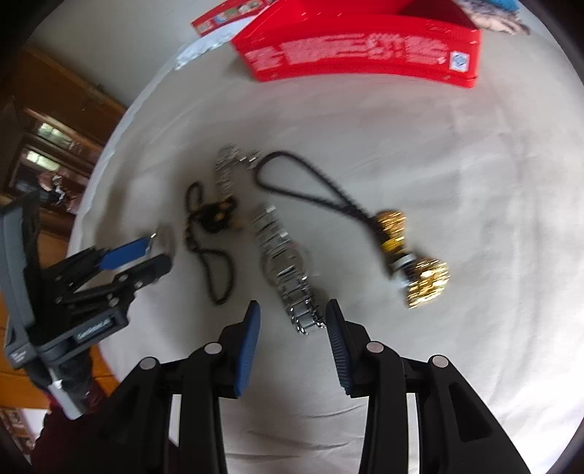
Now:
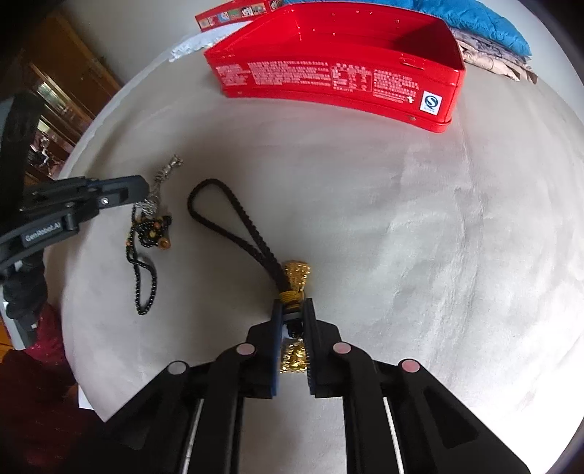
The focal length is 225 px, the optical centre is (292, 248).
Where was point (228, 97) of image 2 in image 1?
[262, 82]
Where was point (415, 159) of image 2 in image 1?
[460, 111]
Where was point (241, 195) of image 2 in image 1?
[313, 161]
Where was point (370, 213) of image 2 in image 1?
[440, 159]
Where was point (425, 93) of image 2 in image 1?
[453, 53]
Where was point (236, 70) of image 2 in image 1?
[269, 52]
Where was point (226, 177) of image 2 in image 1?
[291, 148]
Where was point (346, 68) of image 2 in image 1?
[380, 38]
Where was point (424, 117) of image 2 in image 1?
[456, 75]
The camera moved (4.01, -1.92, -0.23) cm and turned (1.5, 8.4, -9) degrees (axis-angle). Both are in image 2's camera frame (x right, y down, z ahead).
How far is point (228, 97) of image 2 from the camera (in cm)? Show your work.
In image 1: (262, 82)
Lens distortion: too large to triangulate
Depth ≈ 21.5 cm
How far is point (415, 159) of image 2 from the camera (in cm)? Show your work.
In image 1: (460, 111)
Lens distortion: too large to triangulate
Depth ≈ 14.2 cm
